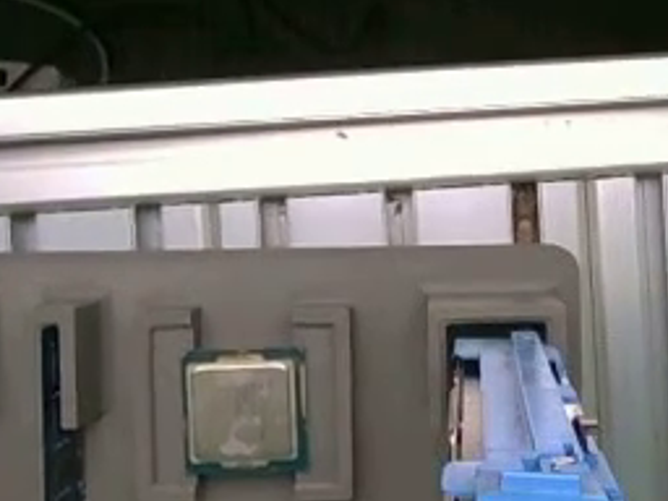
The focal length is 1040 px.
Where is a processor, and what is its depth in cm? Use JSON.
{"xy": [241, 416], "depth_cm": 31.0}
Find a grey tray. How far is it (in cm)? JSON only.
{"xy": [3, 285], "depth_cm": 31.9}
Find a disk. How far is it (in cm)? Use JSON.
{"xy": [517, 431], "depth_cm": 16.9}
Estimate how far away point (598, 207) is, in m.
0.331
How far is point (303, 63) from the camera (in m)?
1.153
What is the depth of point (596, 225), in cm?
33.1
